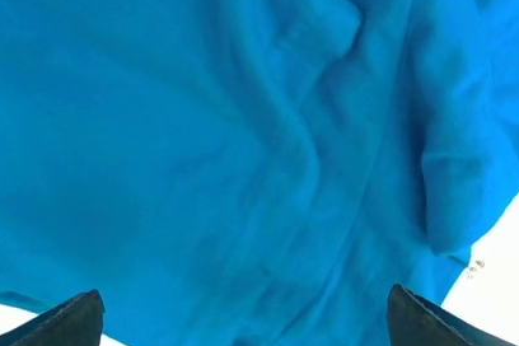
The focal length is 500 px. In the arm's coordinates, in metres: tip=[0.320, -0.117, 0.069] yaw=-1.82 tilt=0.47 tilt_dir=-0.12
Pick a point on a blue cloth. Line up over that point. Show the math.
Blue cloth: pixel (235, 131)
Spot straight below the gripper: (251, 238)
Error right in the image ≈ -0.006 m
Error up in the image ≈ 0.041 m
Image right, in the arm's axes = (cos(yaw), sin(yaw)) = (cos(-1.82), sin(-1.82)) = (-0.247, -0.969)
Image up, in the arm's axes = (-sin(yaw), cos(yaw)) = (0.969, -0.247)
Move = error right × image right + error up × image up = -0.006 × (-0.247, -0.969) + 0.041 × (0.969, -0.247) = (0.041, -0.004) m
New position = tip + move = (0.320, -0.117) + (0.041, -0.004) = (0.361, -0.121) m
Length of the move = √(0.041² + (-0.004)²) = 0.041 m
Lined up before moving (within 0.02 m)? 0.041 ≥ 0.02, so no
